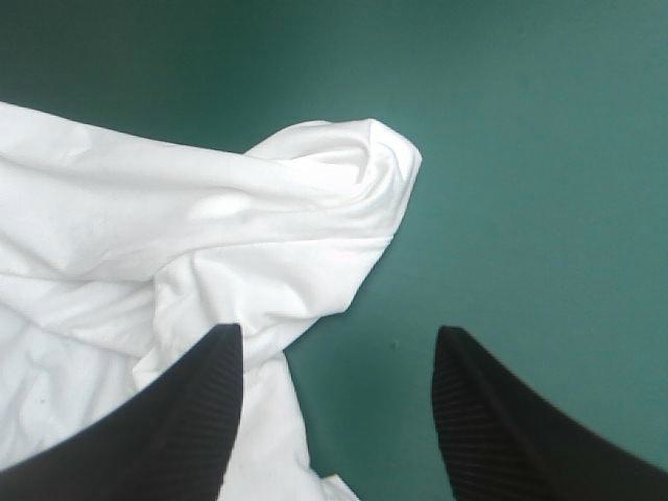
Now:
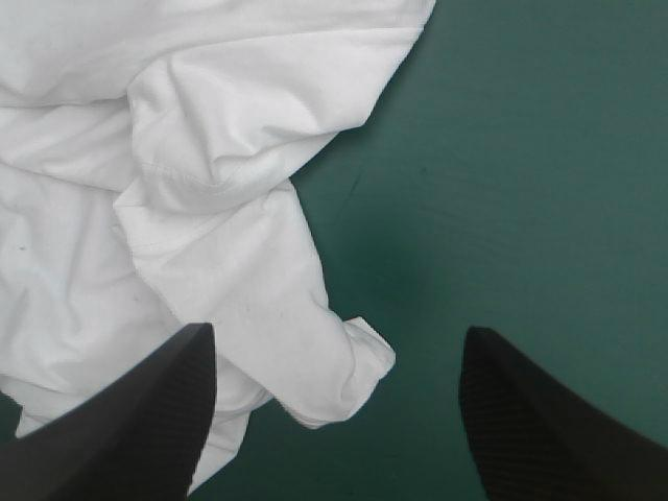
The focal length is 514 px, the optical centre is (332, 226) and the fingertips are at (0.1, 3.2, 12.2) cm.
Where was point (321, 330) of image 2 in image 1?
[302, 488]
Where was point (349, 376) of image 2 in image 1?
out of view
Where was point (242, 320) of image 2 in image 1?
[235, 479]
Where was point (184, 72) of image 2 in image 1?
[203, 266]
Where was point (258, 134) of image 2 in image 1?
[260, 318]
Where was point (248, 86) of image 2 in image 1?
[254, 279]
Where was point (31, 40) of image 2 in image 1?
[75, 227]
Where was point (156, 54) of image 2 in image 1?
[181, 251]
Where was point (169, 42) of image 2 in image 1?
[193, 243]
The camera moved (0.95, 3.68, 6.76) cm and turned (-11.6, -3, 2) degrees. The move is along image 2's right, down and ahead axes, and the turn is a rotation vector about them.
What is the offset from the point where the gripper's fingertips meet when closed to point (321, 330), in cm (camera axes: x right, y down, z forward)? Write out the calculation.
Match in image 1: (302, 488)
Lens distortion: small, but the parallax is too slight for a reliable depth
Depth by eye ≈ 25.0 cm
Right of the camera = (x - centre x) × depth / focal length = (321 - 332) × 25.0 / 514 = -0.5 cm
Down from the camera = (y - centre y) × depth / focal length = (330 - 226) × 25.0 / 514 = 5.1 cm
Offset = (right, down, depth) - fingertips = (-0.5, 5.1, 25.0) - (0.1, 3.2, 12.2) = (-0.6, 1.9, 12.8) cm
Would closing now pinch that exact spot? no
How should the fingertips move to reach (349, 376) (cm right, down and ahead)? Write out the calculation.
Match in image 1: out of view, so can't triangulate
Depth by eye ≈ 24.4 cm
Right of the camera = (x - centre x) × depth / focal length = (349 - 332) × 24.4 / 514 = 0.8 cm
Down from the camera = (y - centre y) × depth / focal length = (376 - 226) × 24.4 / 514 = 7.1 cm
Offset = (right, down, depth) - fingertips = (0.8, 7.1, 24.4) - (0.1, 3.2, 12.2) = (0.7, 3.9, 12.2) cm
Would closing now pinch that exact spot? no
